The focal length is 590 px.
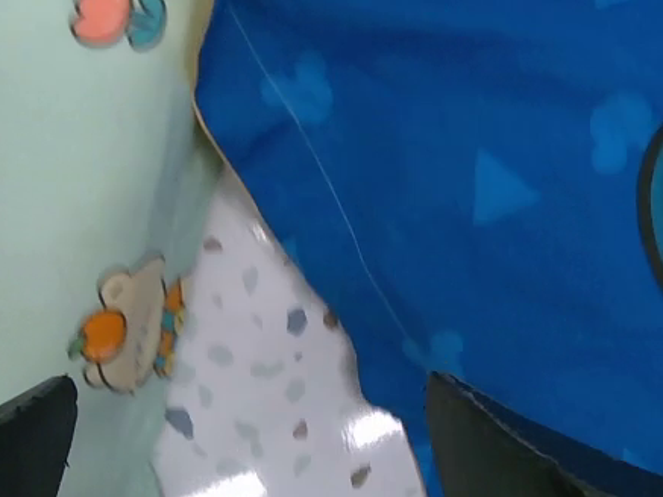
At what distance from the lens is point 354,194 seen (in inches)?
11.88

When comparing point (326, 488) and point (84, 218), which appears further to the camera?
point (326, 488)

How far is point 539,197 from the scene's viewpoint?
0.936ft

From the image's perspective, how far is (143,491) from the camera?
1.038ft

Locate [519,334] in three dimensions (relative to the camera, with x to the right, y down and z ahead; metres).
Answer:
(0.090, 0.041, 0.289)

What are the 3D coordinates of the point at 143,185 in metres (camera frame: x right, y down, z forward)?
(-0.086, -0.029, 0.266)

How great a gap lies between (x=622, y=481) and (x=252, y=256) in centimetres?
27.8

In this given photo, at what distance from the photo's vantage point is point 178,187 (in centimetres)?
29.8

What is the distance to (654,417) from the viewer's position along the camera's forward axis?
282mm

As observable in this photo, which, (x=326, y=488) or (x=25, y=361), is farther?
(x=326, y=488)

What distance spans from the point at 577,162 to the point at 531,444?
0.216m

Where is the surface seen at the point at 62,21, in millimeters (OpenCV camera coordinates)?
(-114, -96, 247)

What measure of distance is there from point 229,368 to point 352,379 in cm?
7.3

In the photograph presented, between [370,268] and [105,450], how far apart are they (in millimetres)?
161

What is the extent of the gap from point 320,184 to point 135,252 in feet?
0.323

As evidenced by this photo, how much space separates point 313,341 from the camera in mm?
346

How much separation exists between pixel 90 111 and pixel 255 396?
18.1 cm

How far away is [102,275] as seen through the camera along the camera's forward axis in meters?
0.257

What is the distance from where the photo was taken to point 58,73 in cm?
24.7

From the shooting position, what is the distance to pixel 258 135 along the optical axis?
0.992 feet

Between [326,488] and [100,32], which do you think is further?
[326,488]
